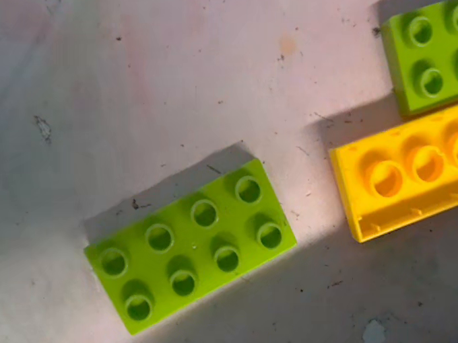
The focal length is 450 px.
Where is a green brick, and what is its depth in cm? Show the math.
Position in the image: (189, 244)
Endpoints: (108, 293), (278, 202)
Apparent size = √((278 − 108)² + (293 − 202)²) = 193 px
Real size ≈ 6.3 cm
Distance from the camera = focal length × real size / apparent size = 450 × 6.3 / 193 = 14.7 cm
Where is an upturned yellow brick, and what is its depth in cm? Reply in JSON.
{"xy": [423, 167], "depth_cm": 16.6}
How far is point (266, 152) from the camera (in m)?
0.163
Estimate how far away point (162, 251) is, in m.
0.149
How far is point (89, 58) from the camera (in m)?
0.147
